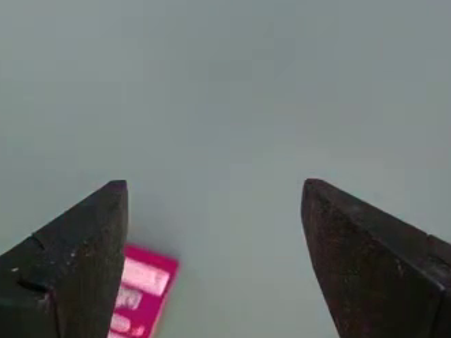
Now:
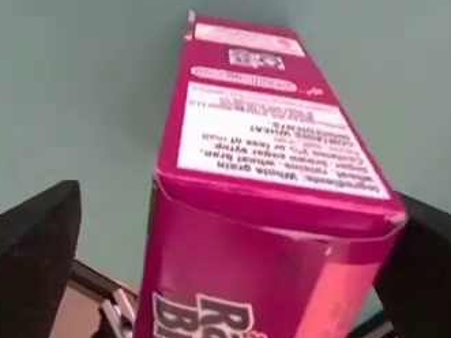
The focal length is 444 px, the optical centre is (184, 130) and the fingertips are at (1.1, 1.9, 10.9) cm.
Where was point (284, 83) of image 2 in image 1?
[125, 322]
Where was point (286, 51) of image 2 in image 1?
[153, 287]
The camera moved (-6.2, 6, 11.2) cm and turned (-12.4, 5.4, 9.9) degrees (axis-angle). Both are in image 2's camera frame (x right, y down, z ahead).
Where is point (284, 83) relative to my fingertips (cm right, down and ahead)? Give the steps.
In image 1: (125, 322)
Lens distortion: small
With the camera's turn undone = (125, 322) rotated by (12.4, -5.4, -9.9) degrees = (112, 228)
Shift in x = 112 - 284 = -172 px
Pixels from centre = 112 - 184 = -72 px
Depth = (focal length * move right - pixels from centre * move ahead) / shift = (444 * (-6.2) - (-72) * 11.2) / (-172) = (-2752.8 - (-806.4)) / (-172) = -1946.4 / (-172) = 11.3 cm
Right of the camera = (x - centre x) * depth / focal length = (284 - 184) * 11.3 / 444 = 2.5 cm
Down from the camera = (y - centre y) * depth / focal length = (83 - 130) * 11.3 / 444 = -1.2 cm
Offset = (right, down, depth) - fingertips = (2.5, -1.2, 11.3) - (1.1, 1.9, 10.9) = (1.4, -3.1, 0.4) cm
If I closed now, would that point be between the fingertips? no
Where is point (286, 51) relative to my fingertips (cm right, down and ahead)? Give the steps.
In image 1: (153, 287)
Lens distortion: small
With the camera's turn undone = (153, 287) rotated by (12.4, -5.4, -9.9) degrees = (132, 193)
Shift in x = 132 - 286 = -154 px
Pixels from centre = 132 - 184 = -52 px
Depth = (focal length * move right - pixels from centre * move ahead) / shift = (444 * (-6.2) - (-52) * 11.2) / (-154) = (-2752.8 - (-582.4)) / (-154) = -2170.4 / (-154) = 14.1 cm
Right of the camera = (x - centre x) * depth / focal length = (286 - 184) * 14.1 / 444 = 3.2 cm
Down from the camera = (y - centre y) * depth / focal length = (51 - 130) * 14.1 / 444 = -2.5 cm
Offset = (right, down, depth) - fingertips = (3.2, -2.5, 14.1) - (1.1, 1.9, 10.9) = (2.1, -4.4, 3.2) cm
If I closed now, would that point be between the fingertips? no
